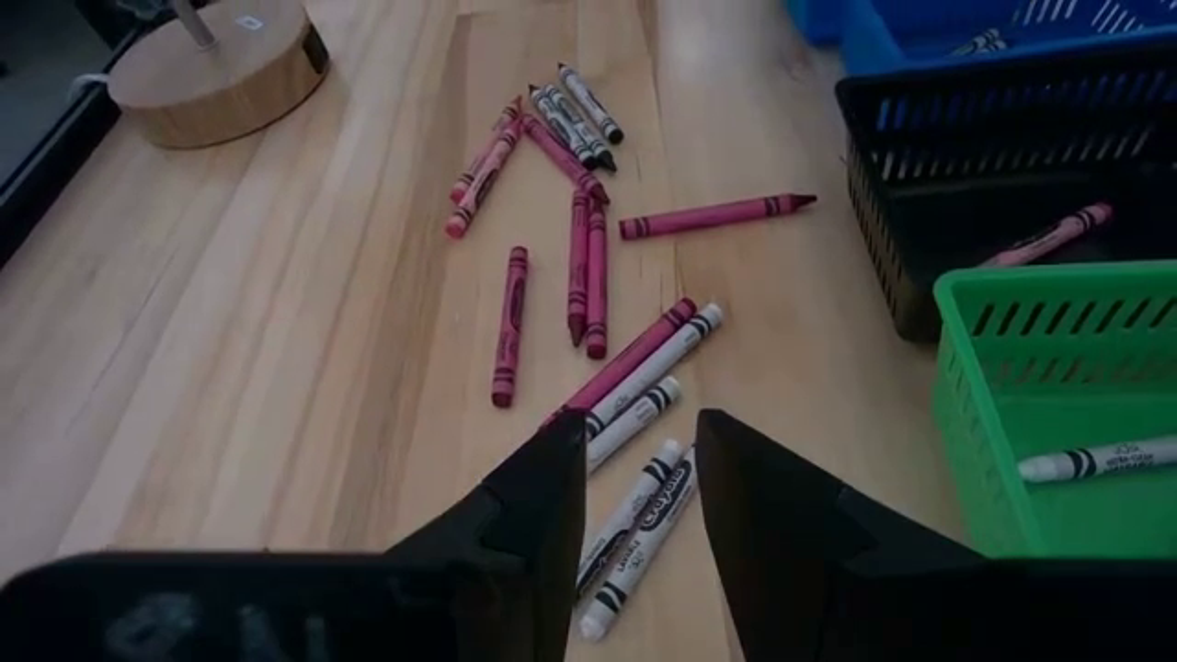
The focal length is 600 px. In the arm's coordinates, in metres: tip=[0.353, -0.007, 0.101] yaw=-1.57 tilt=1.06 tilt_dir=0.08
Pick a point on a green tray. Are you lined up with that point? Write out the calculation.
Green tray: at (1056, 379)
Spot straight below the gripper: (675, 606)
Offset right in the picture ≈ 0.136 m
Offset up in the picture ≈ 0.062 m
Picture right, in the arm's axes = (cos(yaw), sin(yaw)) = (cos(-1.57), sin(-1.57)) = (0.001, -1.000)
Picture up, in the arm's axes = (-sin(yaw), cos(yaw)) = (1.000, 0.001)
Move = offset right * picture right + offset up * picture up = 0.136 * (0.001, -1.000) + 0.062 * (1.000, 0.001) = (0.062, -0.136) m
Goal = tip + move = (0.353, -0.007) + (0.062, -0.136) = (0.415, -0.143) m
Distance to move = sqrt(0.062^2 + (-0.136)^2) = 0.149 m
Lined up (within 0.02 m)? 0.149 >= 0.02, so no
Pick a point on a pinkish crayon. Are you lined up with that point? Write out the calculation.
Pinkish crayon: at (721, 214)
Spot straight below the gripper: (675, 606)
Offset right in the picture ≈ 0.038 m
Offset up in the picture ≈ 0.166 m
Picture right, in the arm's axes = (cos(yaw), sin(yaw)) = (cos(-1.57), sin(-1.57)) = (0.001, -1.000)
Picture up, in the arm's axes = (-sin(yaw), cos(yaw)) = (1.000, 0.001)
Move = offset right * picture right + offset up * picture up = 0.038 * (0.001, -1.000) + 0.166 * (1.000, 0.001) = (0.166, -0.038) m
Goal = tip + move = (0.353, -0.007) + (0.166, -0.038) = (0.519, -0.045) m
Distance to move = sqrt(0.166^2 + (-0.038)^2) = 0.170 m
Lined up (within 0.02 m)? 0.170 >= 0.02, so no
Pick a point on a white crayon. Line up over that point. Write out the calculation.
White crayon: at (659, 467)
Spot straight below the gripper: (675, 606)
Offset right in the picture ≈ -0.001 m
Offset up in the picture ≈ 0.043 m
Picture right, in the arm's axes = (cos(yaw), sin(yaw)) = (cos(-1.57), sin(-1.57)) = (0.001, -1.000)
Picture up, in the arm's axes = (-sin(yaw), cos(yaw)) = (1.000, 0.001)
Move = offset right * picture right + offset up * picture up = -0.001 * (0.001, -1.000) + 0.043 * (1.000, 0.001) = (0.043, 0.001) m
Goal = tip + move = (0.353, -0.007) + (0.043, 0.001) = (0.396, -0.006) m
Distance to move = sqrt(0.043^2 + 0.001^2) = 0.043 m
Lined up before the move (within 0.02 m)? 0.043 >= 0.02, so no
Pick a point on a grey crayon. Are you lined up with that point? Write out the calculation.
Grey crayon: at (571, 76)
Spot straight below the gripper: (675, 606)
Offset right in the picture ≈ -0.034 m
Offset up in the picture ≈ 0.298 m
Picture right, in the arm's axes = (cos(yaw), sin(yaw)) = (cos(-1.57), sin(-1.57)) = (0.001, -1.000)
Picture up, in the arm's axes = (-sin(yaw), cos(yaw)) = (1.000, 0.001)
Move = offset right * picture right + offset up * picture up = -0.034 * (0.001, -1.000) + 0.298 * (1.000, 0.001) = (0.298, 0.034) m
Goal = tip + move = (0.353, -0.007) + (0.298, 0.034) = (0.651, 0.027) m
Distance to move = sqrt(0.298^2 + 0.034^2) = 0.300 m
Lined up (within 0.02 m)? 0.300 >= 0.02, so no
